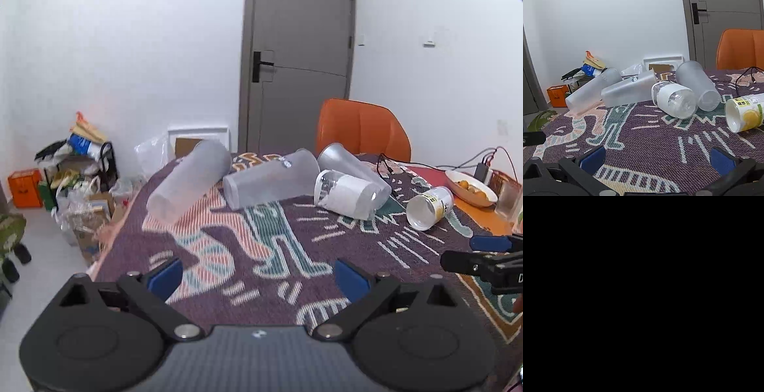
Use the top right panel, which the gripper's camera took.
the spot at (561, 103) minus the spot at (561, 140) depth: 204 centimetres.
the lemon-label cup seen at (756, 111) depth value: 23 centimetres.
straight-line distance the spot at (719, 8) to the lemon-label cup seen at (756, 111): 163 centimetres.
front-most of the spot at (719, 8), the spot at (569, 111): The spot at (569, 111).
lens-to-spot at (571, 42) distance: 204 centimetres.
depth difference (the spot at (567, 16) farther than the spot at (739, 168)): 181 centimetres.
